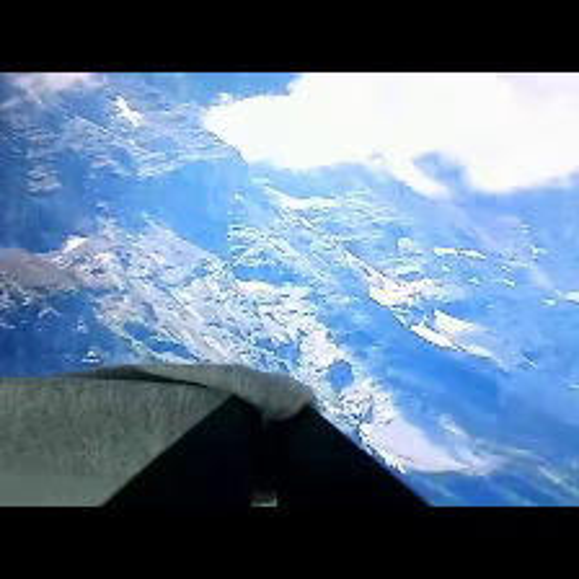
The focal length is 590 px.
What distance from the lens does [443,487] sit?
40.2 centimetres

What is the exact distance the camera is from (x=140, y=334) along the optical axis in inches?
17.28

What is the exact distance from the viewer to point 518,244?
40.9cm

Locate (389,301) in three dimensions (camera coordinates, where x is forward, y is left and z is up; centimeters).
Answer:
(41.9, -9.7, 1.4)

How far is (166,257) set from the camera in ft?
1.457

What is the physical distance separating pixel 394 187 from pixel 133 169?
0.197 metres

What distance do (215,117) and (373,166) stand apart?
124 millimetres

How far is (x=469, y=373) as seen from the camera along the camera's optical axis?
0.407m

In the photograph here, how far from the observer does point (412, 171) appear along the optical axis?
423 millimetres

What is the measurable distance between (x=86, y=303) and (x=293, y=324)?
0.517ft

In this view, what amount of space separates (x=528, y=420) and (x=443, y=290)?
0.103 m

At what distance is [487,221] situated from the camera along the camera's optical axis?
16.28 inches

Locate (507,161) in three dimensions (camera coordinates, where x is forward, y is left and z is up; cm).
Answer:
(41.4, -17.9, 11.2)

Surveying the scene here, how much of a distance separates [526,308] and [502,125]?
0.426 feet

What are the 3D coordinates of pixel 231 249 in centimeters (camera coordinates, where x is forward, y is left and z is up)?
(43.8, 1.5, 5.3)

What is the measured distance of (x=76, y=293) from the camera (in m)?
0.451

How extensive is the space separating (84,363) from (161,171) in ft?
0.514

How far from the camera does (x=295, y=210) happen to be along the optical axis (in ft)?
1.421
